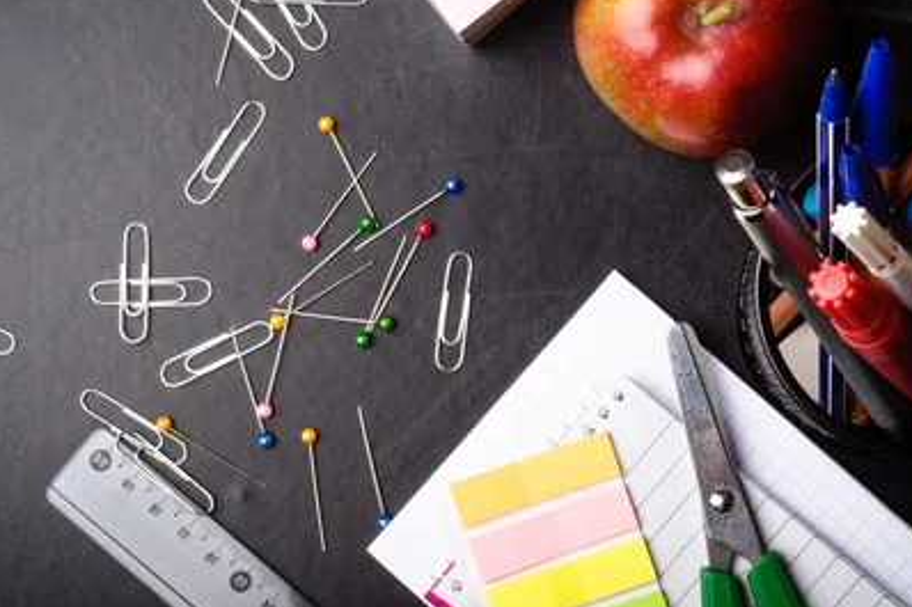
the pink sticky note located at <551, 532> vs the red highlighter closest ... red highlighter
the blue pen located at <826, 207> vs the spot at <161, 282> closest ... blue pen located at <826, 207>
spatial distance the red highlighter located at <897, 344> to the blue pen located at <826, 207> (centimetres) ... 3.8
the red apple located at <704, 26> ↔ the spot at <161, 282> distance (centimetres) ... 16.5
depth at the red apple (centimetres) ... 45.0
the pink sticky note located at <551, 532> → the spot at <434, 259> length (centimetres) ... 8.0
camera range to the spot at <672, 358> (centimetres) ... 48.3
